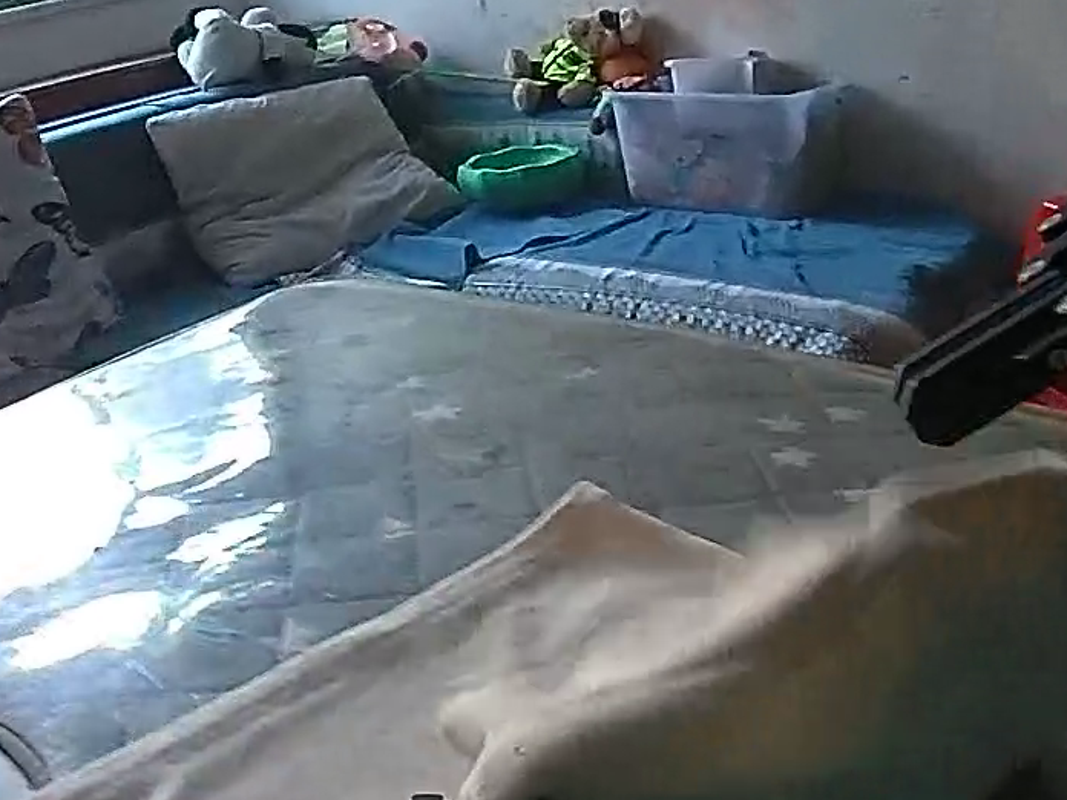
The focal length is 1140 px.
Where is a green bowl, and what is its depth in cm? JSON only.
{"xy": [540, 172], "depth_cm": 216.1}
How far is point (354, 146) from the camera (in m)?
2.310
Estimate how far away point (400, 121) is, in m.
2.511
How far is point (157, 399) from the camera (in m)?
0.655
